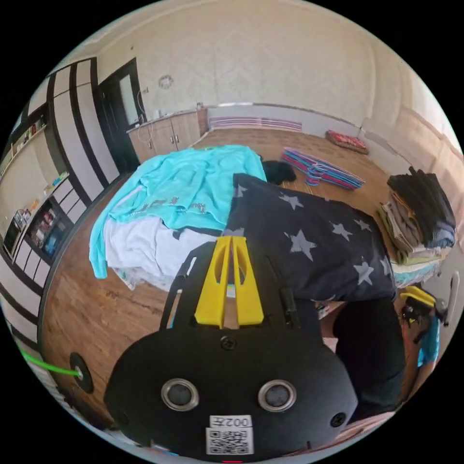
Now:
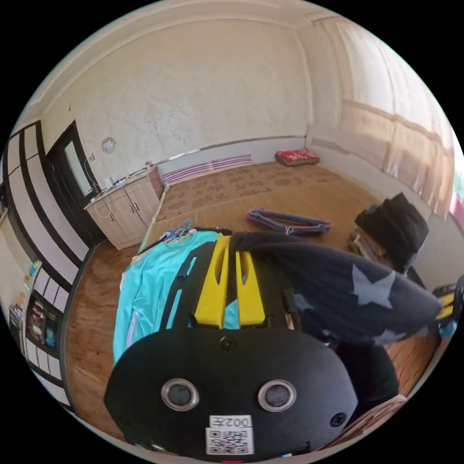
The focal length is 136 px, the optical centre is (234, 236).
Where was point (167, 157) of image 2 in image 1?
[219, 103]
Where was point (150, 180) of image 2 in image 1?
[197, 118]
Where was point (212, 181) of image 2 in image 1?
[257, 133]
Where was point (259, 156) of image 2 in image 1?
[309, 128]
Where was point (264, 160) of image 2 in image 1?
[313, 133]
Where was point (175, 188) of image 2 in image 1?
[218, 131]
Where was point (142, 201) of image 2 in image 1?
[184, 135]
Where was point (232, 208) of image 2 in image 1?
[269, 150]
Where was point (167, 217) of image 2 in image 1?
[204, 145]
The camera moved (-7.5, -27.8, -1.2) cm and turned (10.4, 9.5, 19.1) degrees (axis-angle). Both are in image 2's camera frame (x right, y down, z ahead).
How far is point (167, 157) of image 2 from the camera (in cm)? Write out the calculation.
Same point in image 1: (219, 103)
Lens distortion: too large to triangulate
Depth ≈ 150.2 cm
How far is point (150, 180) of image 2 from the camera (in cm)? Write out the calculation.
Same point in image 1: (197, 118)
Lens distortion: too large to triangulate
Depth ≈ 130.2 cm
